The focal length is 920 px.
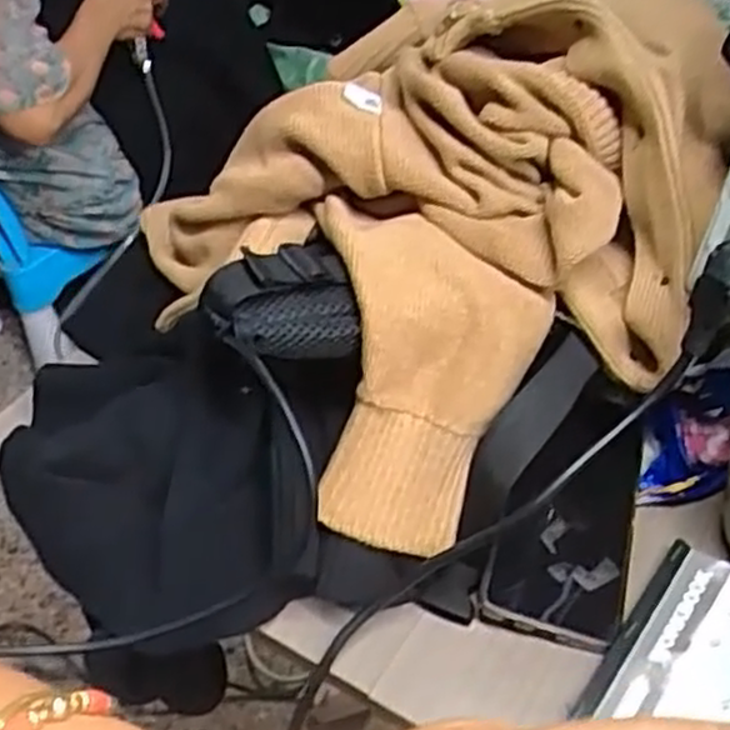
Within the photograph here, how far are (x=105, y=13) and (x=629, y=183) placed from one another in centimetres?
78.5

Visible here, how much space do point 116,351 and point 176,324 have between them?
0.170ft

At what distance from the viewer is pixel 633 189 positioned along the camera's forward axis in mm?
512

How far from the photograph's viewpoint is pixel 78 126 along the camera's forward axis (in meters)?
1.160

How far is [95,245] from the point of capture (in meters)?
1.231

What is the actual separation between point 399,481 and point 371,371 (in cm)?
6.5

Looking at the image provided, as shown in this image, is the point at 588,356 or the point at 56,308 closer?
the point at 588,356

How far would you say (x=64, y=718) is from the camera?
0.217m

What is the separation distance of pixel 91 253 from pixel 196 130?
1.005 feet

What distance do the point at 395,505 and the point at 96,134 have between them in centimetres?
85.4

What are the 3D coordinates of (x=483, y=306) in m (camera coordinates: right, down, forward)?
(0.062, -0.031, 0.486)

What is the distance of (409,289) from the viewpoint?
47.5 centimetres

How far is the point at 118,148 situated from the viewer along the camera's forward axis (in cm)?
120.0

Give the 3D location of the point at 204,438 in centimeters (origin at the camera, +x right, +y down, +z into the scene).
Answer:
(-8.9, 4.1, 51.4)

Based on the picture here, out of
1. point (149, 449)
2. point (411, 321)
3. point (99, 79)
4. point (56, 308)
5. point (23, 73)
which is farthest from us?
point (56, 308)

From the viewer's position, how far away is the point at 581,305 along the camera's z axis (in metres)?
0.503

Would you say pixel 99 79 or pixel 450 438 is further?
pixel 99 79

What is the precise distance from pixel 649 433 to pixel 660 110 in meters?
0.198

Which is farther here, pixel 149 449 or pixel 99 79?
pixel 99 79

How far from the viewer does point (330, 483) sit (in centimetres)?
48.3

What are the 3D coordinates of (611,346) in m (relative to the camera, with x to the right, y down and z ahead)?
(0.136, -0.010, 0.510)

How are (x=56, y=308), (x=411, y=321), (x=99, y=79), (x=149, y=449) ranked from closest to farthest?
(x=411, y=321), (x=149, y=449), (x=99, y=79), (x=56, y=308)

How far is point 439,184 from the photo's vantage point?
519 mm
